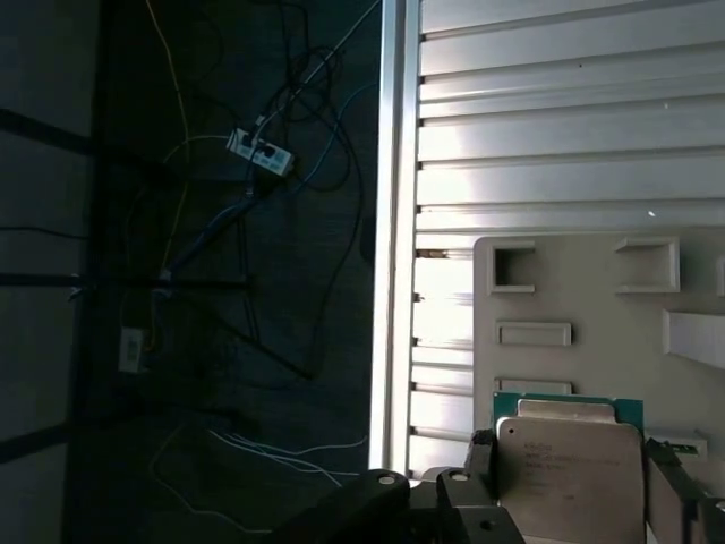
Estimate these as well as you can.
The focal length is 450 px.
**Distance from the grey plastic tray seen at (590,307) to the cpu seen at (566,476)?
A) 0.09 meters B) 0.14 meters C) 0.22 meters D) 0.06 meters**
C) 0.22 meters

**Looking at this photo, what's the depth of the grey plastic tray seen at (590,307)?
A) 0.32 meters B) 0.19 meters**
A) 0.32 meters

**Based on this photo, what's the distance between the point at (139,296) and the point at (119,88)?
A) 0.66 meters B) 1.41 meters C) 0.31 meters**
A) 0.66 meters

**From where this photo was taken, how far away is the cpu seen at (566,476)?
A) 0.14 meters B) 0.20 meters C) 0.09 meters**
A) 0.14 meters

